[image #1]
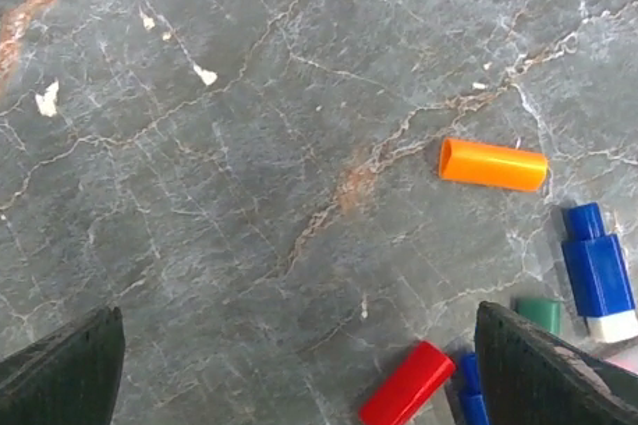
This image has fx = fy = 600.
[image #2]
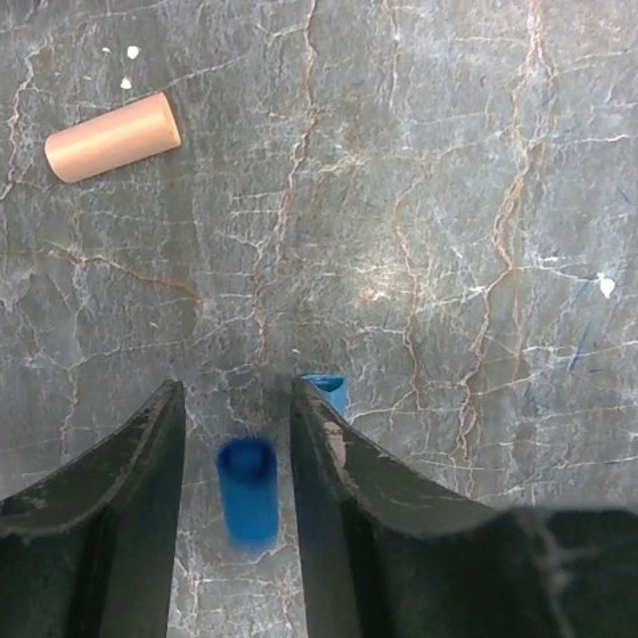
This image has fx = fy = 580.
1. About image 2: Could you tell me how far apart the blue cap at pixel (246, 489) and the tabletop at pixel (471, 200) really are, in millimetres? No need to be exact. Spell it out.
ninety-eight millimetres
